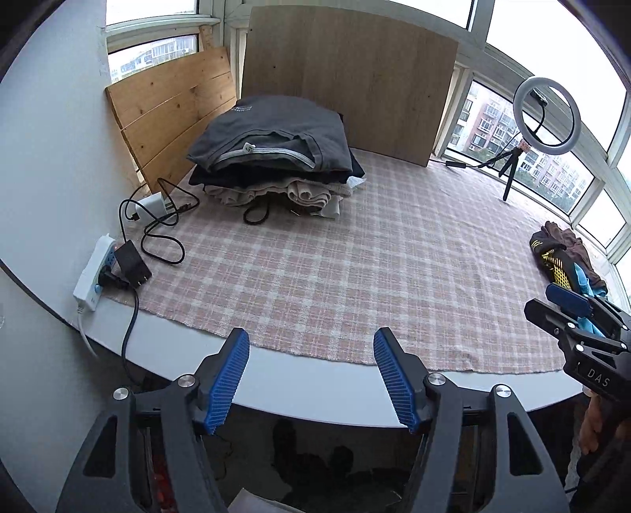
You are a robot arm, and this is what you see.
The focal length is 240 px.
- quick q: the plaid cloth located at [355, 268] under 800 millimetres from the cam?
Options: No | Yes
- Yes
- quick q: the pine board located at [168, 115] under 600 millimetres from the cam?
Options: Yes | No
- Yes
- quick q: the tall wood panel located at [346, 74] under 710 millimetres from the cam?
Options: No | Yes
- Yes
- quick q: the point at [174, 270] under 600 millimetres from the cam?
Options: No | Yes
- Yes
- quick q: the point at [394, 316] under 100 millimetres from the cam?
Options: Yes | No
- No
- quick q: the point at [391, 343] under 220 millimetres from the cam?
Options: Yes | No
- Yes
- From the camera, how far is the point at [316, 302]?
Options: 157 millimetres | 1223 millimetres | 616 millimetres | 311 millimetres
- 311 millimetres
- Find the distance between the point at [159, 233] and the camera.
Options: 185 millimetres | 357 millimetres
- 357 millimetres
